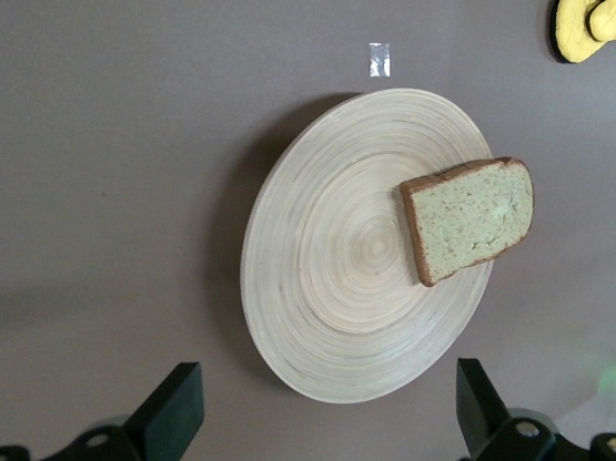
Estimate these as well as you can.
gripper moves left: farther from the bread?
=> Yes
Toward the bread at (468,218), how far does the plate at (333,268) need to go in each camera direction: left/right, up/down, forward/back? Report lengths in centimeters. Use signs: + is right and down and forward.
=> 13.7, -4.5, 4.2
